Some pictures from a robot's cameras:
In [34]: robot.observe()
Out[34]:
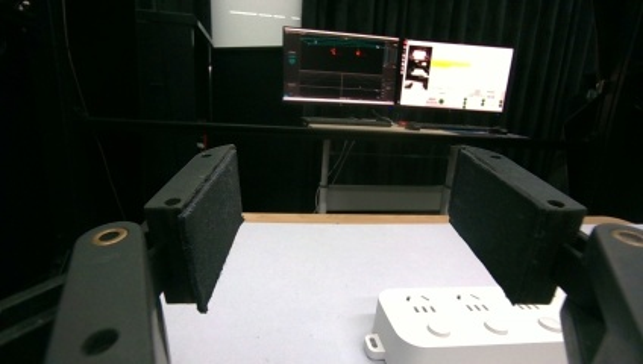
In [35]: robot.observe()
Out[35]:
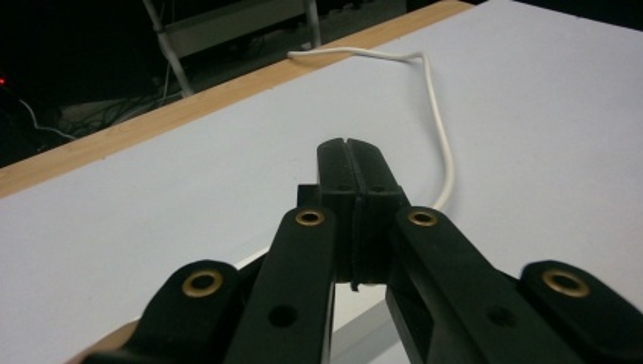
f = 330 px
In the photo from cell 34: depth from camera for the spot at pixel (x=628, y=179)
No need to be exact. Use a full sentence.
Seen from the camera, the spot at pixel (x=628, y=179) lies at a depth of 4 feet.
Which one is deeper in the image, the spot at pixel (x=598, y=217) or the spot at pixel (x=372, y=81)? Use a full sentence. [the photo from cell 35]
Between the spot at pixel (x=372, y=81) and the spot at pixel (x=598, y=217), the more distant from the lens is the spot at pixel (x=372, y=81).
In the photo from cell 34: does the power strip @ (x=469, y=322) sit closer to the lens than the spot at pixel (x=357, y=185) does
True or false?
true
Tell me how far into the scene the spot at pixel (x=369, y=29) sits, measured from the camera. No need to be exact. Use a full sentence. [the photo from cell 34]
The scene depth at the spot at pixel (x=369, y=29) is 7 feet.
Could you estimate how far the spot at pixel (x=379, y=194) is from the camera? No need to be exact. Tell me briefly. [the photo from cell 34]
The spot at pixel (x=379, y=194) sits 7 feet from the camera.
